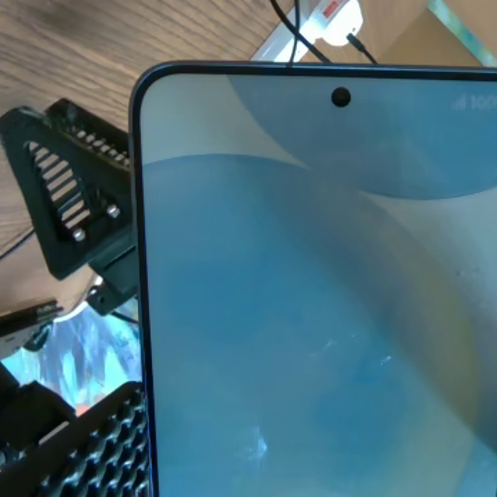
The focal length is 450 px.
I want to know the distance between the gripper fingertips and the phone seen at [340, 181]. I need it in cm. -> 4.9 centimeters
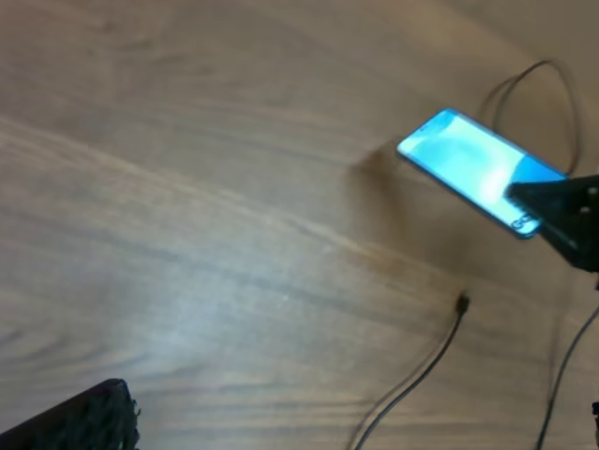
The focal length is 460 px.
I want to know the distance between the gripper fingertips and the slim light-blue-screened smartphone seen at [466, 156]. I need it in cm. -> 35.0 centimeters
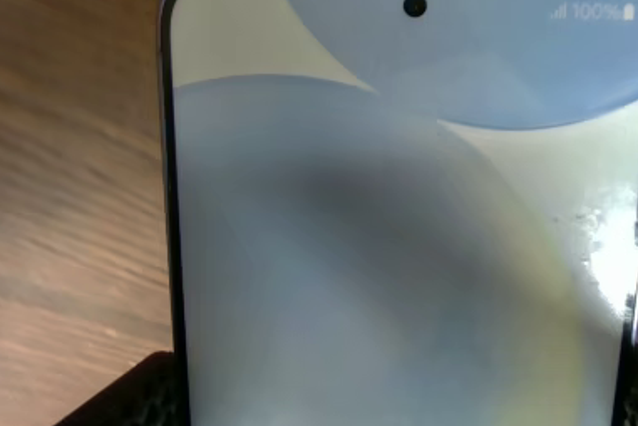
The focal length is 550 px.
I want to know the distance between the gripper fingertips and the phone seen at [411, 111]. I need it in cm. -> 4.8 centimeters
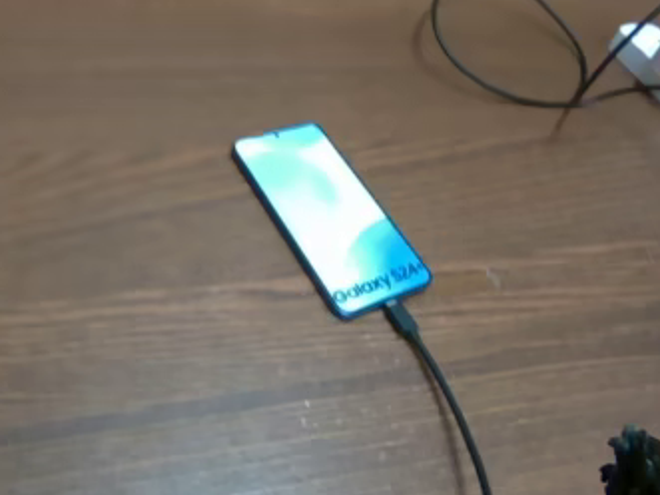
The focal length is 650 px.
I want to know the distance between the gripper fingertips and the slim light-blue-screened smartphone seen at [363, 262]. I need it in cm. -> 33.0 centimeters
